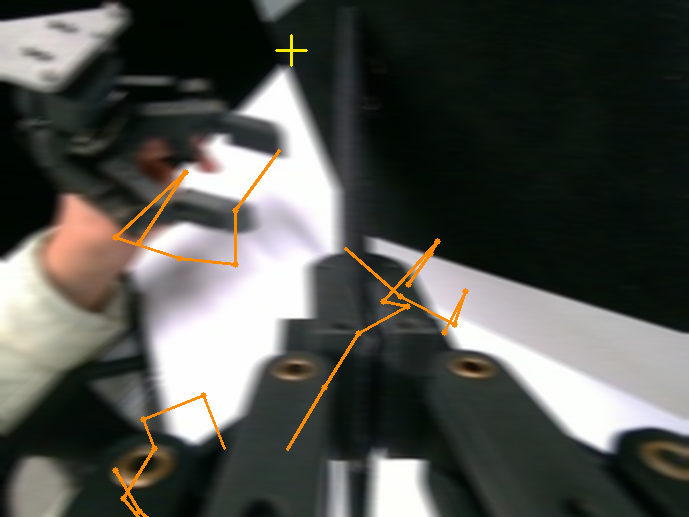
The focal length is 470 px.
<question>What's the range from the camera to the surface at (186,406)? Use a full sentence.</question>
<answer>The photo places the surface at (186,406) at a depth of 312 mm.</answer>
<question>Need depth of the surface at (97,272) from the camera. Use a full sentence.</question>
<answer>The depth of the surface at (97,272) is 330 mm.</answer>
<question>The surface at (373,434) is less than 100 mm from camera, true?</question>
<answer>yep</answer>
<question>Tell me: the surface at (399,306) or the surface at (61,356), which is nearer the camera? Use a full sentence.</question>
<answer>Of the surface at (399,306) and the surface at (61,356), the one in front from the camera's view is the surface at (399,306).</answer>
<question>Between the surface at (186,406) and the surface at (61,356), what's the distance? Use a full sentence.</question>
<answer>The distance from the surface at (186,406) to the surface at (61,356) is 130 mm.</answer>
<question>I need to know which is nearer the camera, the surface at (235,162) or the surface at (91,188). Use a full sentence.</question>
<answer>Out of the surface at (235,162) and the surface at (91,188), closest to the camera is the surface at (91,188).</answer>
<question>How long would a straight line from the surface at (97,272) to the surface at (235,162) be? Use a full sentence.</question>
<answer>The real-world distance between the surface at (97,272) and the surface at (235,162) is approximately 169 mm.</answer>
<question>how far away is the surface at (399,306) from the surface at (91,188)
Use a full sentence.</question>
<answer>Between the surface at (91,188) and the surface at (399,306), the distance is 221 mm.</answer>
